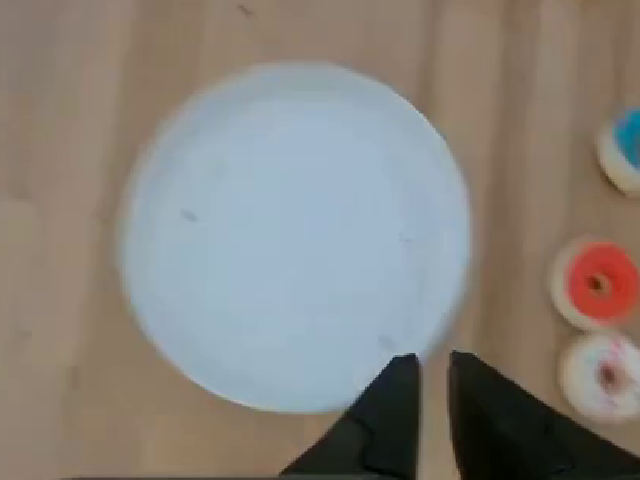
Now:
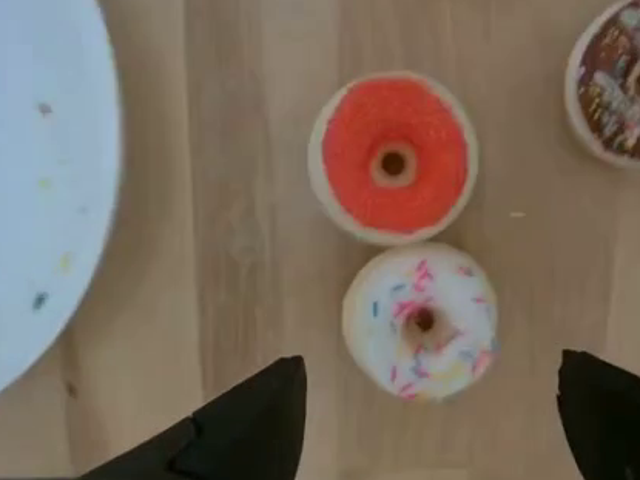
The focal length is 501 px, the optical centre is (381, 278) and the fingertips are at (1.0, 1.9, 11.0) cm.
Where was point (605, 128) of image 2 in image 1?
out of view
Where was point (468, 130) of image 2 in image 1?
[637, 270]
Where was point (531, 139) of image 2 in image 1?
out of view
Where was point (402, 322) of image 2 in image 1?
[602, 374]
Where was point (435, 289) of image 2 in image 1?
[623, 356]
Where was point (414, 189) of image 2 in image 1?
[611, 297]
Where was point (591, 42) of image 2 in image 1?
out of view
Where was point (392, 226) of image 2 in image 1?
[599, 317]
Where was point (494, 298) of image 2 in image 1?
out of view
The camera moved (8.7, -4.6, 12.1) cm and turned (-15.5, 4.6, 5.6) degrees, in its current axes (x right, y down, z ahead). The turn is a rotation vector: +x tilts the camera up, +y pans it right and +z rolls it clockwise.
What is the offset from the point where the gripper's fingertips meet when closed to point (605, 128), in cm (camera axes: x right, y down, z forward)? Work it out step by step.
Same point in image 1: out of view, so can't triangulate
Depth ≈ 14.3 cm
Right of the camera = (x − centre x) × depth / focal length = (605 − 381) × 14.3 / 501 = 6.4 cm
Down from the camera = (y − centre y) × depth / focal length = (128 − 278) × 14.3 / 501 = -4.3 cm
Offset = (right, down, depth) − fingertips = (6.4, -4.3, 14.3) − (1.0, 1.9, 11.0) = (5.4, -6.2, 3.3) cm
Between the fingers? no
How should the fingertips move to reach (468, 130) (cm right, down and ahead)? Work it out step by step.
Same point in image 1: (637, 270)
Lens distortion: small
Corrected for the turn = (637, 270) rotated by (15.5, -4.6, -5.6) degrees = (590, 110)
Parallax in x = 590 − 468 = 122 px
Pixels from centre = 590 − 381 = 209 px
Depth = (focal length × move right − pixels from centre × move ahead) / parallax = (501 × 8.7 − 209 × 12.1) / 122 = (4358.7 − 2528.9) / 122 = 1829.8 / 122 = 15.0 cm
Right of the camera = (x − centre x) × depth / focal length = (468 − 381) × 15.0 / 501 = 2.6 cm
Down from the camera = (y − centre y) × depth / focal length = (130 − 278) × 15.0 / 501 = -4.4 cm
Offset = (right, down, depth) − fingertips = (2.6, -4.4, 15.0) − (1.0, 1.9, 11.0) = (1.6, -6.3, 4.0) cm
Between the fingers? no
